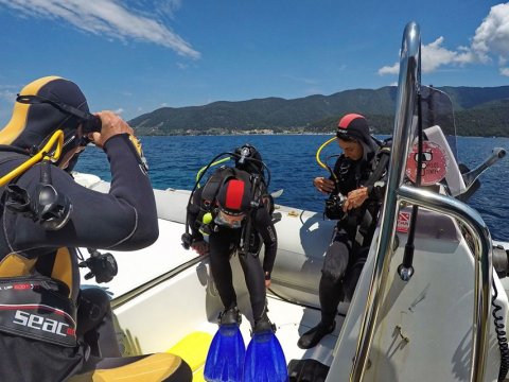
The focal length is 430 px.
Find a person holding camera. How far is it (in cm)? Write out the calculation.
Pixel: (351, 218)
Opposite edges: (315, 345), (364, 118)
Apparent span = √((364 − 315)² + (345 − 118)²) = 232 px
Real span ≈ 136.0 cm
Distance = focal length × real span ÷ apparent span = 430 × 136.0 ÷ 232 = 252.1 cm
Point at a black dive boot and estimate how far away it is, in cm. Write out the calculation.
Pixel: (315, 334)
Opposite edges: (298, 346), (335, 322)
Apparent span = √((335 − 298)² + (346 − 322)²) = 44 px
Real span ≈ 26.8 cm
Distance = focal length × real span ÷ apparent span = 430 × 26.8 ÷ 44 = 261.9 cm
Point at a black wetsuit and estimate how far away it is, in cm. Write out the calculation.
Pixel: (349, 237)
Opposite edges: (328, 326), (370, 152)
Apparent span = √((370 − 328)² + (326 − 152)²) = 179 px
Real span ≈ 103.2 cm
Distance = focal length × real span ÷ apparent span = 430 × 103.2 ÷ 179 = 247.9 cm
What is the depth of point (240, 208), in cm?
241.8
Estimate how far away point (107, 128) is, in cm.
157.5
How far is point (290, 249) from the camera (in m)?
2.905
